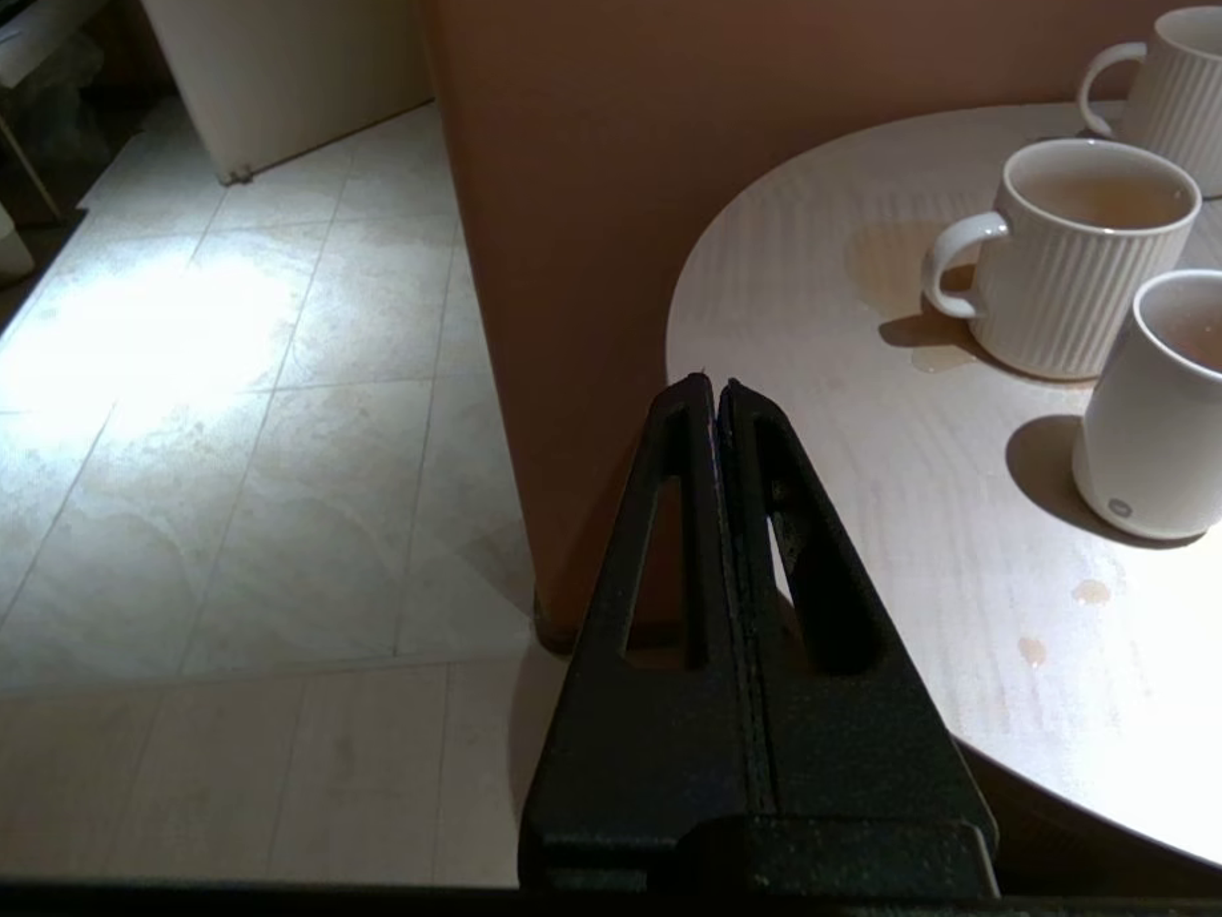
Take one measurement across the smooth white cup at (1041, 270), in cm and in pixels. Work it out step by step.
Actual span: about 13.0 cm
Endpoints: (986, 349), (1128, 147)
Span in pixels = sqrt((1128 - 986)^2 + (349 - 147)^2) = 247 px
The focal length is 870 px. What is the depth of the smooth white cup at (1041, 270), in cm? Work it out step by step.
Depth = focal length * actual span / span in pixels = 870 * 13.0 / 247 = 45.8 cm
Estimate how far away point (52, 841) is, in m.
1.102
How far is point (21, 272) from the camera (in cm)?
191.5
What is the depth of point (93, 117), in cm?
224.7
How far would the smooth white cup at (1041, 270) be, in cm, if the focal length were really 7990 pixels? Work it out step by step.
Depth = focal length * actual span / span in pixels = 7990 * 13.0 / 247 = 420.5 cm
